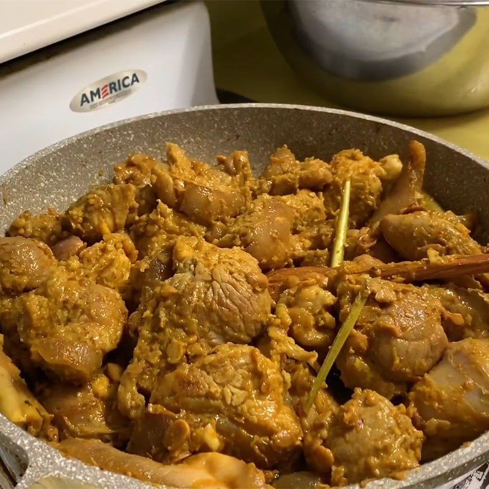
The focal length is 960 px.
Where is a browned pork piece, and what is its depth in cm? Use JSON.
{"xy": [194, 313], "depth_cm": 49.9}
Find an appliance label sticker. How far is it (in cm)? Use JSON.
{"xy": [107, 90], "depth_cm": 66.5}
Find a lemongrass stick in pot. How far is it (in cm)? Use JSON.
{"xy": [337, 345], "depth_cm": 49.1}
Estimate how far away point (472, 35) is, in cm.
71.0
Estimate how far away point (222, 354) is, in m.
0.487
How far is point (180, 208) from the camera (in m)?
0.598
